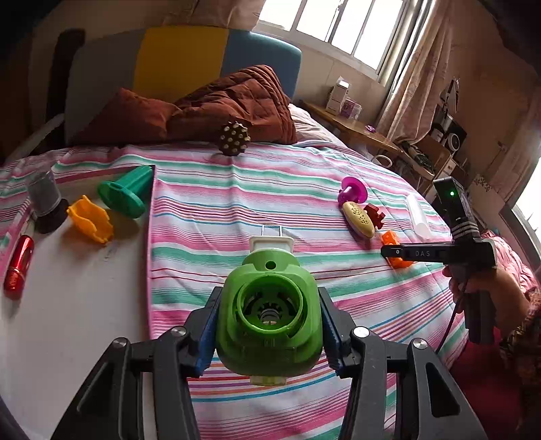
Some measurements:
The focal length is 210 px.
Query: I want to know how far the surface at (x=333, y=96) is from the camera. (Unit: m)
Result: Roughly 0.916 metres from the viewpoint.
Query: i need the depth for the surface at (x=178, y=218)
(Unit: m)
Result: I'd say 0.214 metres.
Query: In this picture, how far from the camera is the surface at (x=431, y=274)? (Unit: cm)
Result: Its depth is about 28.8 centimetres.
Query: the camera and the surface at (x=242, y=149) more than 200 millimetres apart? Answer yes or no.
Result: Yes.
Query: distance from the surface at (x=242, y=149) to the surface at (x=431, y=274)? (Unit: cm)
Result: Somewhere around 41.5 centimetres.
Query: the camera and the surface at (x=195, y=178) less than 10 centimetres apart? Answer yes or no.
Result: No.
